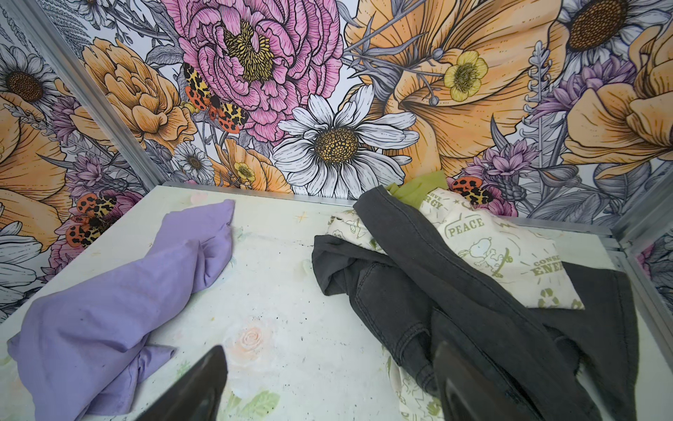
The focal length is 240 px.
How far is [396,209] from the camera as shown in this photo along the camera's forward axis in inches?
15.04

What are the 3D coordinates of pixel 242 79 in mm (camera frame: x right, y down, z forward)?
(-178, -274, 479)

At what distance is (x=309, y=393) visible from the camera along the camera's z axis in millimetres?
332

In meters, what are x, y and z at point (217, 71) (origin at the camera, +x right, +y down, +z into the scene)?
(-0.232, -0.292, 0.484)

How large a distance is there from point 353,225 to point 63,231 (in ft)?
2.427

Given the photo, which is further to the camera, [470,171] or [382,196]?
[470,171]

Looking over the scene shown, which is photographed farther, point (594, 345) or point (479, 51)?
point (479, 51)

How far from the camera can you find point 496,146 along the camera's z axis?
42.5 centimetres

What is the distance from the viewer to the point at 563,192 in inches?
17.62

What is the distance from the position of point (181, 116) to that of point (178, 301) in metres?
0.430

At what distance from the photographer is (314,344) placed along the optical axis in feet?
1.228

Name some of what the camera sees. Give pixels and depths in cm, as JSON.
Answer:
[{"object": "cream printed cloth", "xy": [491, 251], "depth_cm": 32.5}, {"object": "dark grey garment", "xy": [401, 292], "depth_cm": 29.8}]

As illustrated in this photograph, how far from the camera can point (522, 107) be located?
1.230 ft

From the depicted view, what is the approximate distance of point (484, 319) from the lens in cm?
23.3

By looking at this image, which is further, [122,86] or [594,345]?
[122,86]

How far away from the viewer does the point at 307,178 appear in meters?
0.608

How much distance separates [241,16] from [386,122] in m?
0.305

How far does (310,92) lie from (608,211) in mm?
606
